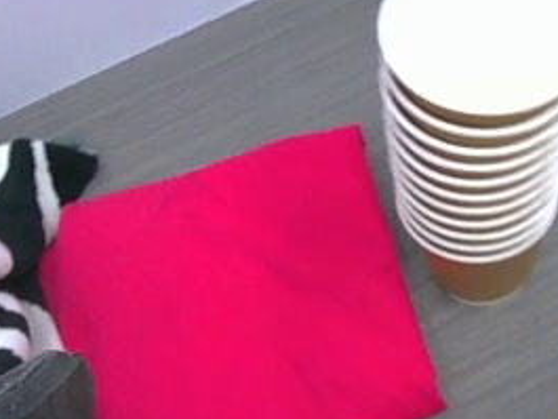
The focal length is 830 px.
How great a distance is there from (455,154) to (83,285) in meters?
0.309

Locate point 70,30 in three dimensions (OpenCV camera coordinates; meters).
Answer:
(-0.157, -0.135, 0.656)

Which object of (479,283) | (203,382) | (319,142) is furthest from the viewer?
(319,142)

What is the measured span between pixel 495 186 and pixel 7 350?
0.921 ft

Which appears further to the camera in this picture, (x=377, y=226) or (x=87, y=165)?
(x=87, y=165)

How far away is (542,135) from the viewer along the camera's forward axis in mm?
337

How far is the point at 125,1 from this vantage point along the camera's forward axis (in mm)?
653

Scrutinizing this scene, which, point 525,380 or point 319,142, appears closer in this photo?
point 525,380

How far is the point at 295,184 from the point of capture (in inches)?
21.98

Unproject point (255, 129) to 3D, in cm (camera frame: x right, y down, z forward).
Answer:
(-1.6, -5.8, 62.6)

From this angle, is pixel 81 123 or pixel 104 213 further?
pixel 81 123

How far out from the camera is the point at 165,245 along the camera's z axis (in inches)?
22.08

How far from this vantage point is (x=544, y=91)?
31.7 centimetres

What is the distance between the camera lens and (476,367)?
1.609 feet

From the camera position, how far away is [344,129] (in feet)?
1.855

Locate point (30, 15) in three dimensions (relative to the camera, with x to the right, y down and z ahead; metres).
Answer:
(-0.181, -0.141, 0.635)

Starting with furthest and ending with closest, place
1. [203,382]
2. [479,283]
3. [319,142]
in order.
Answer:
[319,142] → [203,382] → [479,283]

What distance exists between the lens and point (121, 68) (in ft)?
2.274

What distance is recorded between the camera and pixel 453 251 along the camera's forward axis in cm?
43.0

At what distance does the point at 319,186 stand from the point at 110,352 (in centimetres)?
17.3

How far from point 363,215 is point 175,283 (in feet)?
0.425

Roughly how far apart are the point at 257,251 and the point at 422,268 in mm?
107

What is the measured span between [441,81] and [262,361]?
23.8 cm
